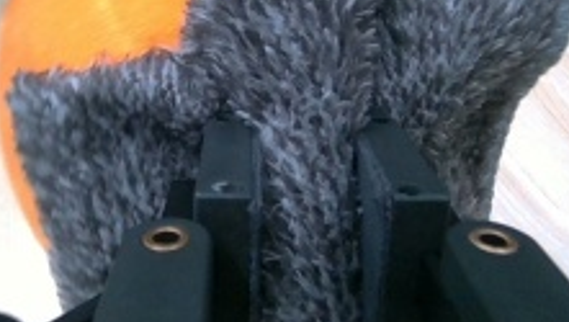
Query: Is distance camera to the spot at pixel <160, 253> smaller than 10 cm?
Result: yes
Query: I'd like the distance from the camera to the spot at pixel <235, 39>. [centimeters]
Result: 8.5 cm
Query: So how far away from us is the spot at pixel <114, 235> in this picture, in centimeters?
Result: 9.5 cm
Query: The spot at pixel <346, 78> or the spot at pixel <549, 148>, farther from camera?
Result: the spot at pixel <549, 148>
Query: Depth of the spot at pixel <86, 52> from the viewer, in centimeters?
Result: 10.6 cm
